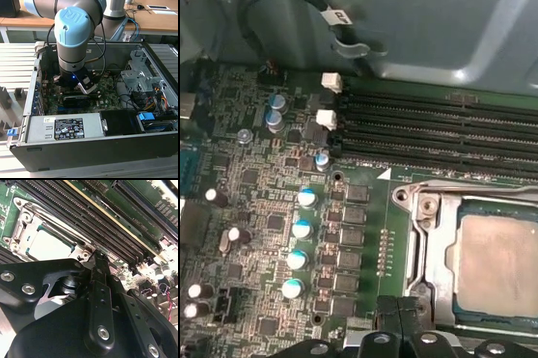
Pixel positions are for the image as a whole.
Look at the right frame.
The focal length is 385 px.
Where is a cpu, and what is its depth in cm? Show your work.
Pixel: (503, 263)
Endpoints: (494, 314), (498, 216)
Span in the image = √((498 − 494)² + (314 − 216)²) = 98 px
True span ≈ 4.3 cm
Depth = focal length × true span ÷ span in the image = 385 × 4.3 ÷ 98 = 16.9 cm
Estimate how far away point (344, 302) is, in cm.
16.7
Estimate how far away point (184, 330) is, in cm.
16.6
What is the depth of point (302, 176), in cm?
18.9
